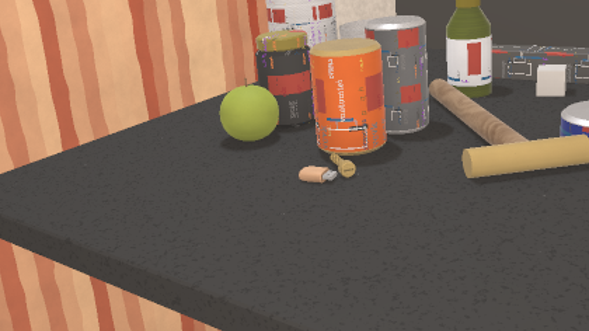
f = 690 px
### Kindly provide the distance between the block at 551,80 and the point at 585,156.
24 cm

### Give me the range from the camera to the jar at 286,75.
80 cm

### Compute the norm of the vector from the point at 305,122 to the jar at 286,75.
6 cm

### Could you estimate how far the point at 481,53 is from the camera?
85 cm

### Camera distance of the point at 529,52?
91 cm

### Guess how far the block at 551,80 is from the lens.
84 cm

